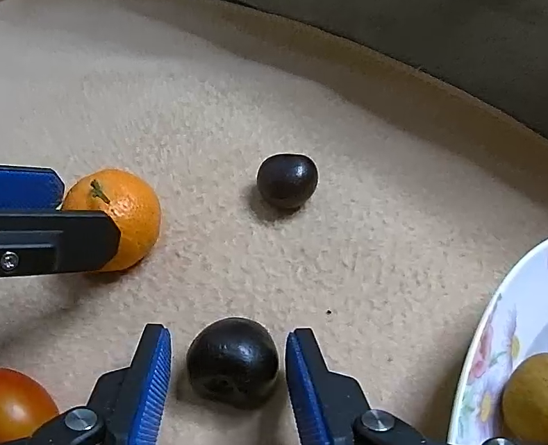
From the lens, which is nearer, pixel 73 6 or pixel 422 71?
pixel 422 71

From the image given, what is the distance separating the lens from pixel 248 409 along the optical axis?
12.3 centimetres

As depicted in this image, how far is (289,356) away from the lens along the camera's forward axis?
116 millimetres

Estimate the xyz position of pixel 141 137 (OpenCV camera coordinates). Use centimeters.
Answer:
(-6.1, -4.0, 18.9)

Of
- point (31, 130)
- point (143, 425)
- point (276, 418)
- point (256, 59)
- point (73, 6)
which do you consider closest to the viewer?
point (143, 425)

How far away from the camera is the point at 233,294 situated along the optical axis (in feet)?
0.482

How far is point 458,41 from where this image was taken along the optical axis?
0.576ft

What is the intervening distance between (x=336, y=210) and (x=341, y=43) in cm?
10.5

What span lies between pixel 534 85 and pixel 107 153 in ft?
0.664

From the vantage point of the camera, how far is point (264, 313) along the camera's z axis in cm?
14.3

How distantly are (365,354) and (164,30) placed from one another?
220mm

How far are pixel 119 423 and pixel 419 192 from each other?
15.0 centimetres

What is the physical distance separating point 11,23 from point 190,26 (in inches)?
6.08

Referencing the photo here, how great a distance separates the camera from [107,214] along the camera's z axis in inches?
4.71

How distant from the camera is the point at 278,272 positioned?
0.153m

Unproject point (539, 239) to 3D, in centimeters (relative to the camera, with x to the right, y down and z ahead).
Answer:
(12.2, 0.7, 16.9)

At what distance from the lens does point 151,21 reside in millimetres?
251

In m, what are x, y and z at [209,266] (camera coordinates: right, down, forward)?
(-0.023, 0.016, 0.153)

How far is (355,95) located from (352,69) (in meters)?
0.019

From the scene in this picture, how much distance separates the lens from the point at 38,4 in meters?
0.274

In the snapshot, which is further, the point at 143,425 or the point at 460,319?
the point at 460,319

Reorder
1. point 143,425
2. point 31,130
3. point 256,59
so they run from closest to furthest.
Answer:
1. point 143,425
2. point 31,130
3. point 256,59

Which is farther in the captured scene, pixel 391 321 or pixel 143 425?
pixel 391 321
